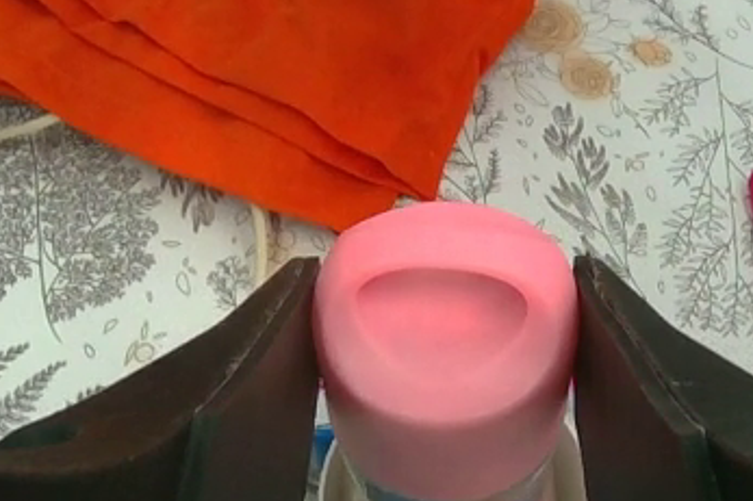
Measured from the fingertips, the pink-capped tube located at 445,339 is 29mm away.
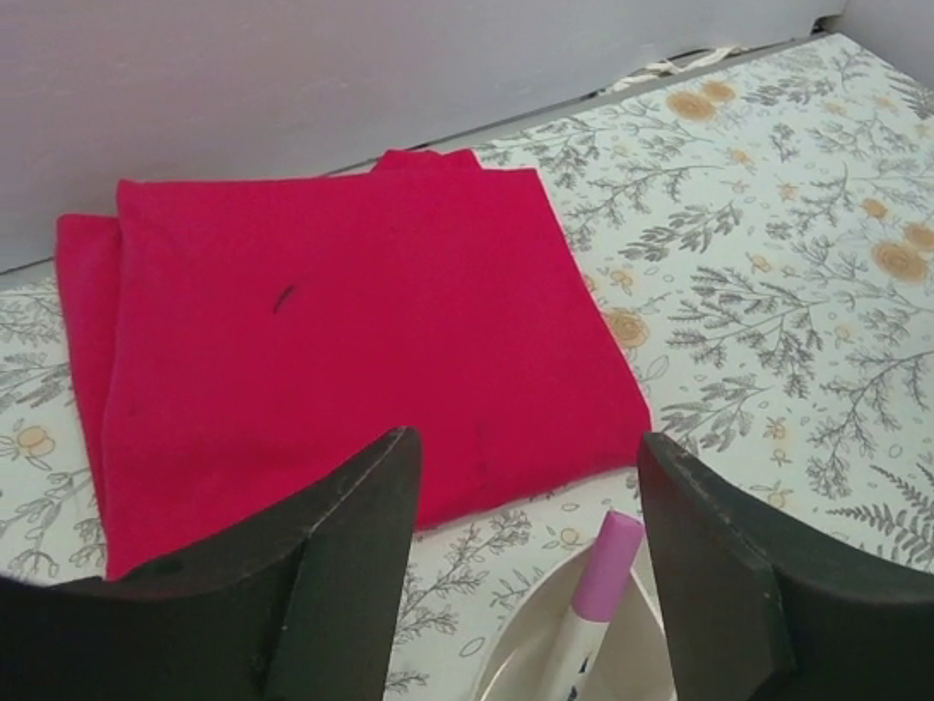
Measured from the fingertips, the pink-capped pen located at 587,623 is 68mm away.
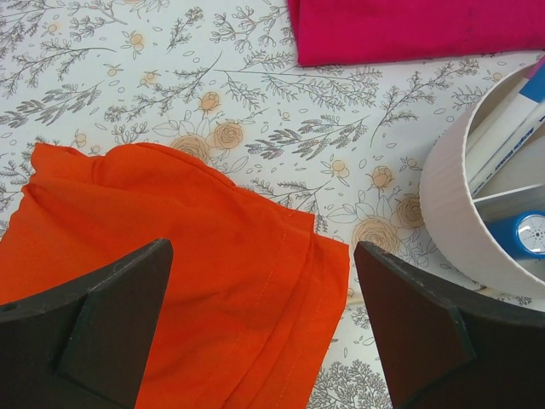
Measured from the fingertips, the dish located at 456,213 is 129mm away.
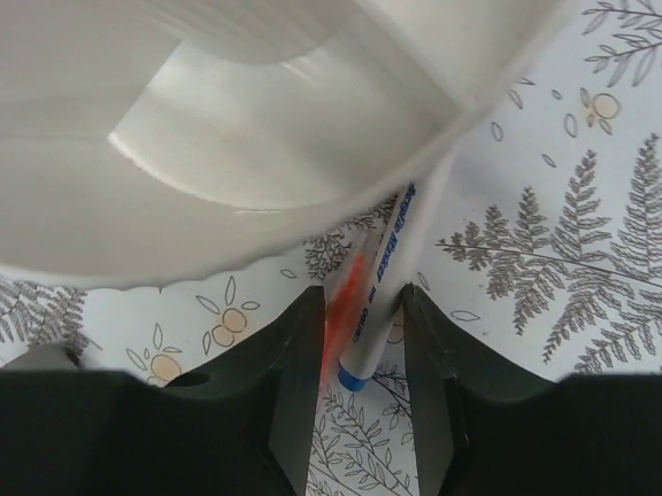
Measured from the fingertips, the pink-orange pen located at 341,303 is 9mm away.
